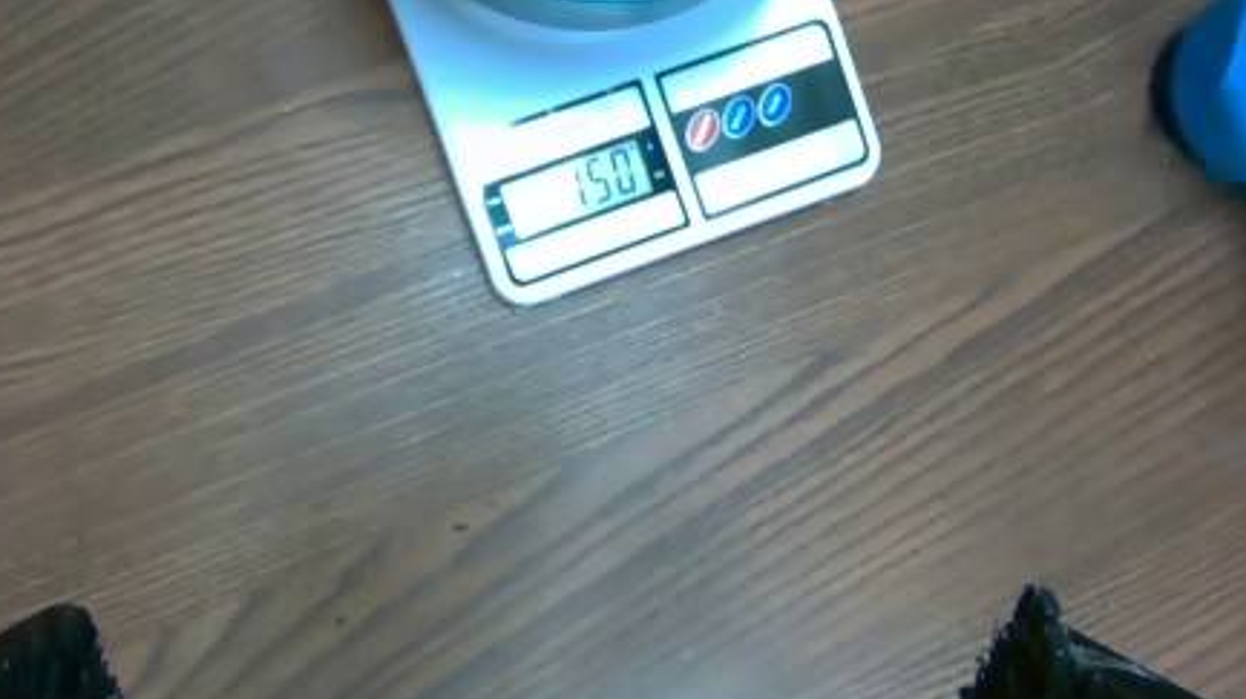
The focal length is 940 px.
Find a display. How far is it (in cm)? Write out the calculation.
Location: (597, 182)
Edge pixels: (511, 212), (647, 164)
Size in the image = √((647 − 511)² + (212 − 164)²) = 144 px
Physical size ≈ 5.2 cm
Distance = focal length × physical size ÷ size in the image = 940 × 5.2 ÷ 144 = 33.9 cm
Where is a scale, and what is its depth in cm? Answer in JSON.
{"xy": [640, 139], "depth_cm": 33.6}
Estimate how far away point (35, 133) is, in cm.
33.8
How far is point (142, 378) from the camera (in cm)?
33.3
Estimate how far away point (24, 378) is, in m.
0.330
